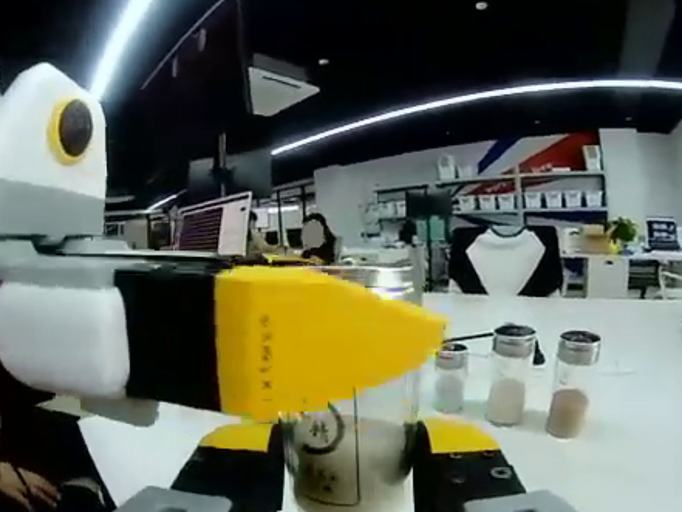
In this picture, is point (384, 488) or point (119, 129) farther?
point (119, 129)

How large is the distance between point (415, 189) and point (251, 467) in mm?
5841

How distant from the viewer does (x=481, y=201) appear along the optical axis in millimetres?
4882

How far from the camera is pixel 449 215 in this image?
388.6 cm

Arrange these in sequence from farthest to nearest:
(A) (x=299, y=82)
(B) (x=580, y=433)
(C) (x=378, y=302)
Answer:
(A) (x=299, y=82) → (B) (x=580, y=433) → (C) (x=378, y=302)

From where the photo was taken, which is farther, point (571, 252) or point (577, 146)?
point (577, 146)

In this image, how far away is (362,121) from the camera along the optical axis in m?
4.280

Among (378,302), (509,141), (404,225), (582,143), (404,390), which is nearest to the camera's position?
(378,302)

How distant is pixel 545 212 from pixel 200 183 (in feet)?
14.817

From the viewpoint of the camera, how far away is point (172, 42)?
203.0cm

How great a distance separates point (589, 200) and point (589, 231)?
206.4cm

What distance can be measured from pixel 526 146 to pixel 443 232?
225.5cm

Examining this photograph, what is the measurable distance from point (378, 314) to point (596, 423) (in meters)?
0.432

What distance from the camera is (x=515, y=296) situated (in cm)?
104.2

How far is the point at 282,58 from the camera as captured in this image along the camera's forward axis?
109.07 inches

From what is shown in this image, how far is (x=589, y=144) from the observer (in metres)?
3.700

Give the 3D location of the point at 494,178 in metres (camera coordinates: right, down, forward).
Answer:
(2.429, -1.264, 4.713)

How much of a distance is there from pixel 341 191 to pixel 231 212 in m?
5.461

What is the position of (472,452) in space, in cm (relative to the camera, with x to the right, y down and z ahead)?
(3.8, 5.6, 7.6)

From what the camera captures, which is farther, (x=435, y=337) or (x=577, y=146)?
(x=577, y=146)

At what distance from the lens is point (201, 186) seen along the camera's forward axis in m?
1.955

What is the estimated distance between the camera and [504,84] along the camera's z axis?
10.944 ft

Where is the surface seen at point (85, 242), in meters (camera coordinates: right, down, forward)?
(-0.103, -0.007, 0.103)
